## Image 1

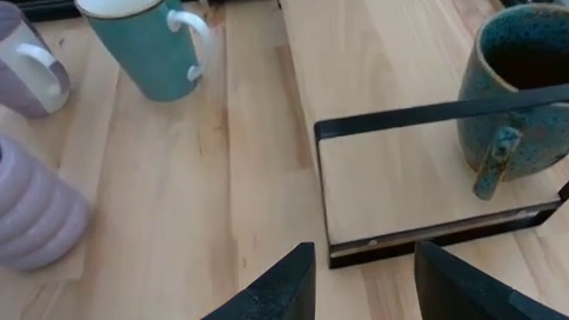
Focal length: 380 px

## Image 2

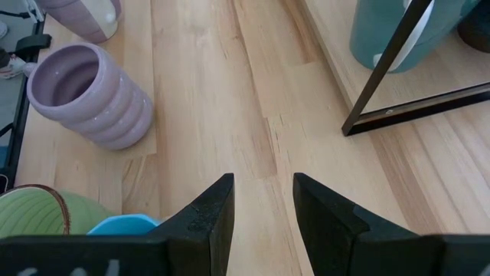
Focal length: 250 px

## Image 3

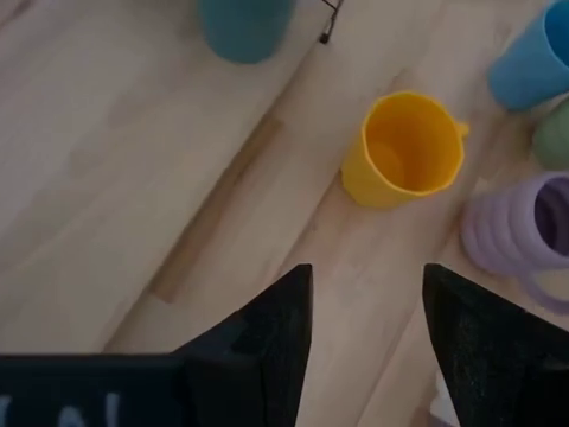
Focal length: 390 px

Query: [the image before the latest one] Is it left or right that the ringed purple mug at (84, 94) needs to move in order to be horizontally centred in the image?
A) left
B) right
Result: B
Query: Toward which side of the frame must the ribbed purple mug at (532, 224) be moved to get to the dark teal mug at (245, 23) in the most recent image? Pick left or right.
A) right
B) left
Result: B
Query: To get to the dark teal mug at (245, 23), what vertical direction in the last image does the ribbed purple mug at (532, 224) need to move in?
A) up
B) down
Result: A
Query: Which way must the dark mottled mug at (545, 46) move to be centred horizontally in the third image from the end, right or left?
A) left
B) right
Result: A
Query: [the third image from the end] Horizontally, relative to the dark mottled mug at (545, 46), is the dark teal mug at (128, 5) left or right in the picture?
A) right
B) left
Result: B
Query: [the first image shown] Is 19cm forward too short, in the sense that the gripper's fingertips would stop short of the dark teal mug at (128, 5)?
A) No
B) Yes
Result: B
